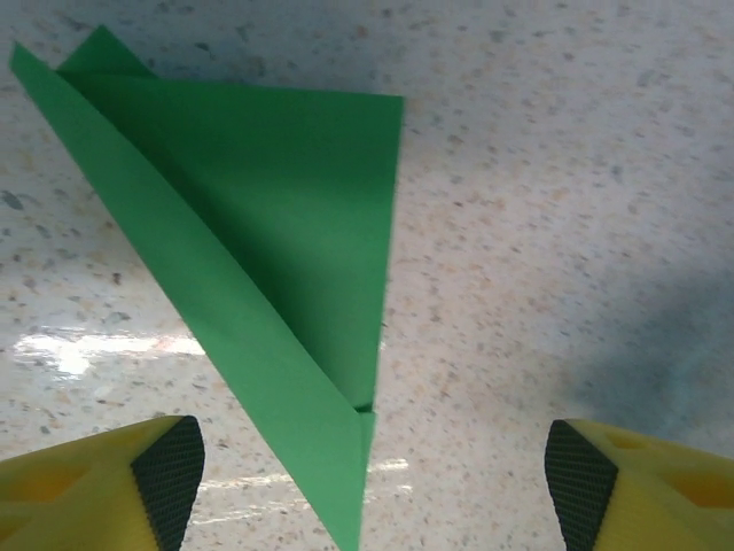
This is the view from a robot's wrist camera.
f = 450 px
Roughly how much farther back than pixel 120,41 is pixel 231,443 (centimeters)? Just the number. 5.2
Camera-to-pixel 201,130 range (centimeters)? Just the number. 11.3
Depth-wise, how much farther is pixel 407,348 than the paper plane near 275,230 (centimeters)? Just the number. 3.5
Need the closer of pixel 654,390 and pixel 322,524 to the camera. pixel 322,524
Could you estimate how far pixel 78,247 is from the camera (centimeters)? Just the number. 11.6
